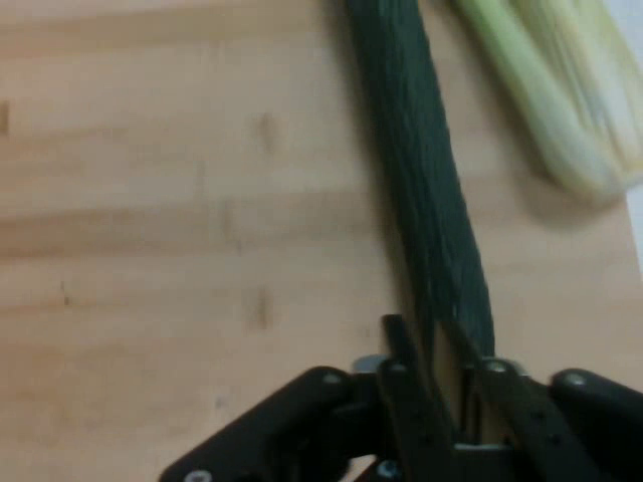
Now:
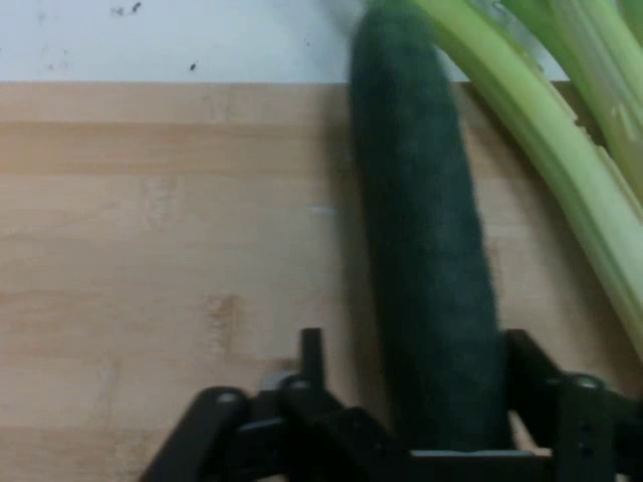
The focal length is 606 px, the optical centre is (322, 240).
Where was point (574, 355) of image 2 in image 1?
[478, 129]
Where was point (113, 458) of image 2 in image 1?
[204, 217]
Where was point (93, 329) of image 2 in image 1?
[178, 147]
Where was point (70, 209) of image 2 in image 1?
[149, 76]
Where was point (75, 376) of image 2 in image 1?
[172, 175]
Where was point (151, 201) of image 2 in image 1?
[200, 65]
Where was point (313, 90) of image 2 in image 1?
out of view
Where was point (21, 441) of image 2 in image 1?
[146, 214]
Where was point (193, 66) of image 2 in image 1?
out of view
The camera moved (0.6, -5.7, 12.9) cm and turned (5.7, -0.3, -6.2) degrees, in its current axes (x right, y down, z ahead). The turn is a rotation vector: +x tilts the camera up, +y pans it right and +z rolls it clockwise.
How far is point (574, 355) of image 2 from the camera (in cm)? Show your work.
Match in image 1: (478, 129)
Lens distortion: small
With the camera's turn undone = (478, 129) rotated by (-5.7, 0.3, 6.2) degrees = (487, 208)
Disparity in y = 208 - 355 = -147 px
Pixels from centre = 208 - 240 = -32 px
Depth = (focal length * move down - pixels from centre * move ahead) / disparity = (606 * (-5.7) - (-32) * 12.9) / (-147) = (-3454.2 - (-412.8)) / (-147) = -3041.4 / (-147) = 20.7 cm
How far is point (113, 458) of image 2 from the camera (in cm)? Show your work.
Match in image 1: (204, 217)
Lens distortion: small
With the camera's turn undone = (204, 217) rotated by (-5.7, 0.3, 6.2) degrees = (207, 265)
Disparity in y = 265 - 458 = -193 px
Pixels from centre = 265 - 240 = 25 px
Depth = (focal length * move down - pixels from centre * move ahead) / disparity = (606 * (-5.7) - 25 * 12.9) / (-193) = (-3454.2 - 322.5) / (-193) = -3776.7 / (-193) = 19.6 cm
